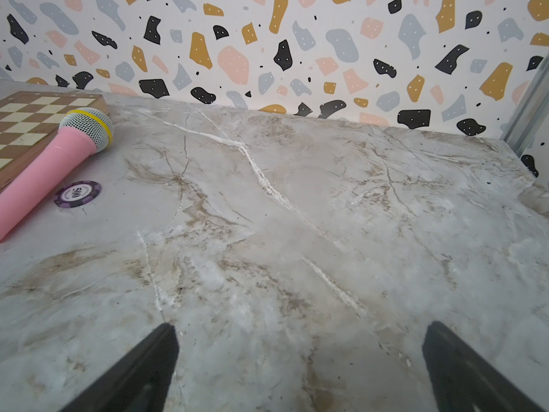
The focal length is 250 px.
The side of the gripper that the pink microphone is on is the left.
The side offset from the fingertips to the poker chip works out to 0.24 meters to the left.
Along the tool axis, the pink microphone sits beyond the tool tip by 0.16 meters.
